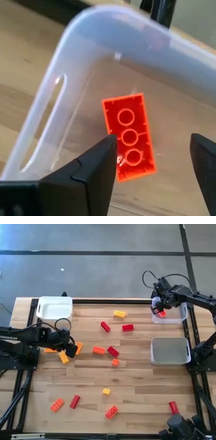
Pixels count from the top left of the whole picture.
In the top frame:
[INFO] sideways offset of the red block seen at (128, 137) from fingertips (inches; positive means left): 0.7
[INFO] fingertips to the red block seen at (128, 137) along approach axis (inches): 1.5
